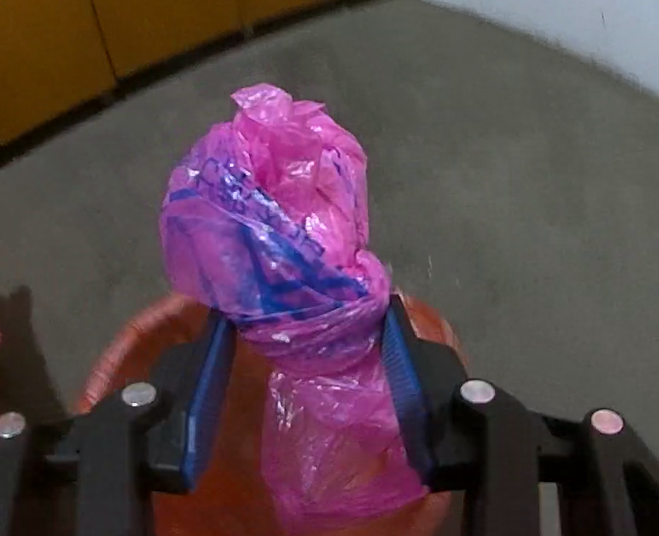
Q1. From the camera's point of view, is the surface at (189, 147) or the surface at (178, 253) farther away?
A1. The surface at (189, 147)

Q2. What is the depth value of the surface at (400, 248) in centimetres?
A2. 74 cm

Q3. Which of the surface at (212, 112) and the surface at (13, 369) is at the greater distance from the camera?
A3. The surface at (212, 112)

